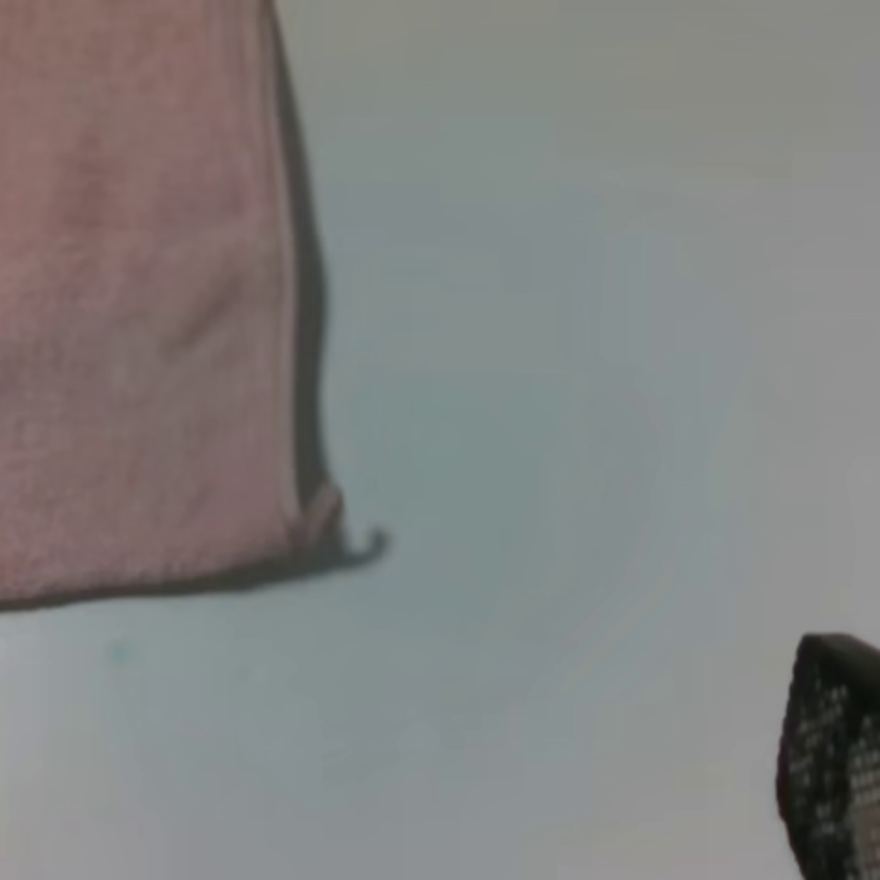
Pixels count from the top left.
**Question:** Estimate depth: the pink terry towel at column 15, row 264.
A. 684 mm
B. 446 mm
**Answer:** B

**Question:** Does the pink terry towel lie on the left-hand or right-hand side of the gripper?
A. right
B. left
**Answer:** B

